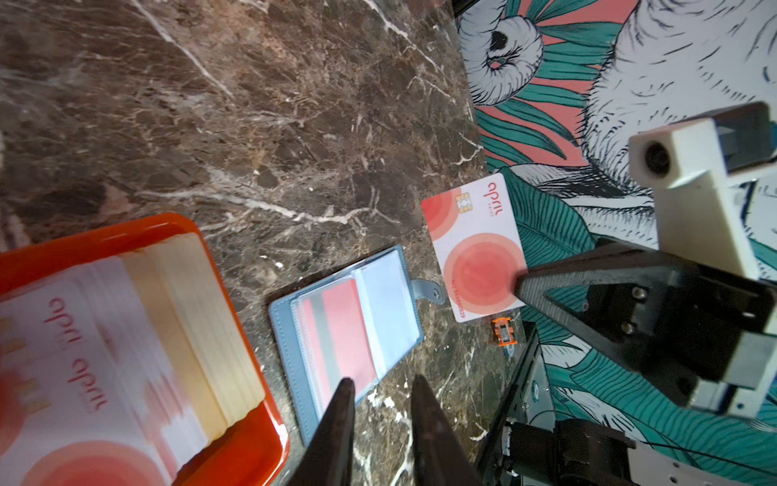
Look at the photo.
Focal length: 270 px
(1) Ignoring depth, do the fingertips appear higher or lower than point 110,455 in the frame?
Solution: In the frame, the fingertips appear higher than point 110,455.
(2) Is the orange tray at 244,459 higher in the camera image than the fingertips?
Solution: No.
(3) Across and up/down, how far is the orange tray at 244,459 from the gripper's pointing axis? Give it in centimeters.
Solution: The gripper should go 7.0cm left and 7.5cm down.
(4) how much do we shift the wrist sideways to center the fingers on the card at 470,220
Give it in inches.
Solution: Something like 2.4in right.
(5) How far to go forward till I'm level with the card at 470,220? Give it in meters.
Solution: Approximately 0.102m.
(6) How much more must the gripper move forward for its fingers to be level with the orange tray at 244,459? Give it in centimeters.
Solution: The orange tray at 244,459: 1.7cm.
